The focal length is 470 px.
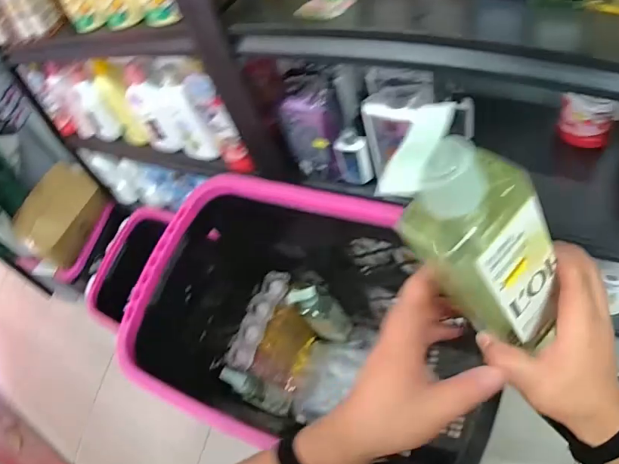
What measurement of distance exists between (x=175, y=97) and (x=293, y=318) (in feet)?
1.61

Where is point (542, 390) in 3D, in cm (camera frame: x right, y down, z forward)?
(15.4, 11.3, 27.9)

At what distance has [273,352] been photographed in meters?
0.89

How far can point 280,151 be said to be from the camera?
785 mm

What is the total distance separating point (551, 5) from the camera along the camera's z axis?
0.46 metres

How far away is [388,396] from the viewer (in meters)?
0.29

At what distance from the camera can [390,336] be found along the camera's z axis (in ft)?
1.01

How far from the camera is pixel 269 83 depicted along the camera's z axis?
82.2 centimetres

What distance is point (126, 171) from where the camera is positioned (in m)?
1.29

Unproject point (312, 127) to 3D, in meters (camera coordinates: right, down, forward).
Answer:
(0.001, -0.161, 0.719)

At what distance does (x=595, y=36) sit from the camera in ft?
1.45

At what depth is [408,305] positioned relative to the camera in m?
0.31

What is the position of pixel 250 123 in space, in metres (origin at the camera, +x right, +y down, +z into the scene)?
(-0.103, -0.176, 0.759)

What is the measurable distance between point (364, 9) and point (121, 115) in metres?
0.64
